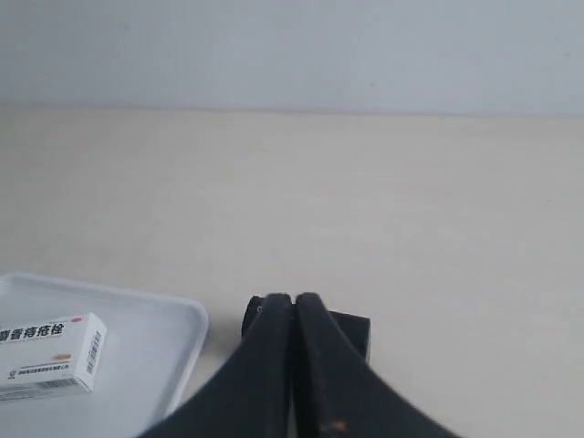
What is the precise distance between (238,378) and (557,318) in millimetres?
387

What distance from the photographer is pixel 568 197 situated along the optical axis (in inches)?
18.53

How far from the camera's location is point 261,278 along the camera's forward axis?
1.472 feet

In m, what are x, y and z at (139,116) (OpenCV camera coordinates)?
(-0.234, -0.132, 0.698)

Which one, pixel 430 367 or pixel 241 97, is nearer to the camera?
pixel 430 367

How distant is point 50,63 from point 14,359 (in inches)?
18.77

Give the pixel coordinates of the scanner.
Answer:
(351, 330)

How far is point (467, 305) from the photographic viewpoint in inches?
15.69

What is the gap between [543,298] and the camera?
0.394 meters

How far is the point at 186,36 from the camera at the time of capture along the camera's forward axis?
0.592m

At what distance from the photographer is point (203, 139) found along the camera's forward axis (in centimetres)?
63.3

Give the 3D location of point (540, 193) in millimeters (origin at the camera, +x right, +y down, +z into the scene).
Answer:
(263, -8, 479)

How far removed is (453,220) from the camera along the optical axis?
1.540ft

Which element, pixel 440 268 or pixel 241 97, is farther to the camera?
pixel 241 97

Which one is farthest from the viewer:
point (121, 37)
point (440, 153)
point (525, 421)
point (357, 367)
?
point (121, 37)

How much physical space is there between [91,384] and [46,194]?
30.3 cm

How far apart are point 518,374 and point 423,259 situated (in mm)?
126

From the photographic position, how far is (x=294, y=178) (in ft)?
1.802
